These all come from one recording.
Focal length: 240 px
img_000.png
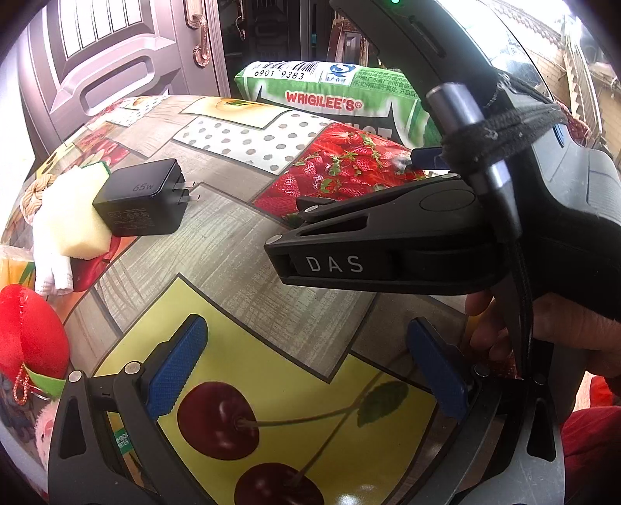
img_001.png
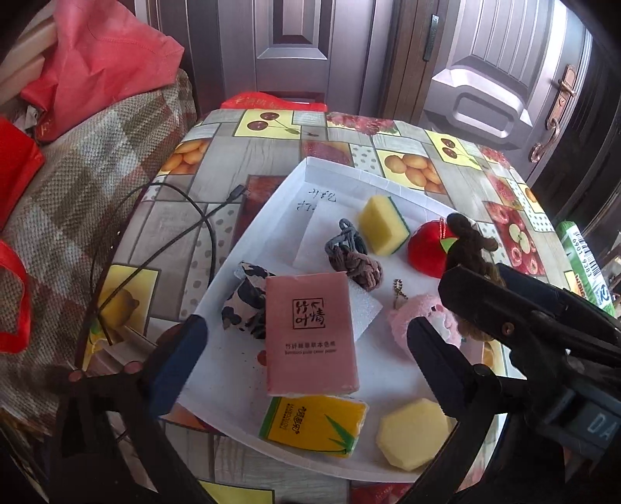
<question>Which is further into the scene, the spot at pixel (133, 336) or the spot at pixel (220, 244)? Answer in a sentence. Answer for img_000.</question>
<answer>Of the spot at pixel (133, 336) and the spot at pixel (220, 244), the one farther from the camera is the spot at pixel (220, 244).</answer>
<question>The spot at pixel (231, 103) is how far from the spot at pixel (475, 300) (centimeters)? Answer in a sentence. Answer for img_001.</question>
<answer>A straight line from the spot at pixel (475, 300) to the spot at pixel (231, 103) would be 77.2 cm long.</answer>
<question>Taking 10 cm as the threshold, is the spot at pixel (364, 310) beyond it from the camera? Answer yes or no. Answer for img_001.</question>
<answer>Yes</answer>
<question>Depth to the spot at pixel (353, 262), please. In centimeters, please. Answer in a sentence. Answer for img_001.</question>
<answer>The distance from the camera to the spot at pixel (353, 262) is 20.9 cm.</answer>
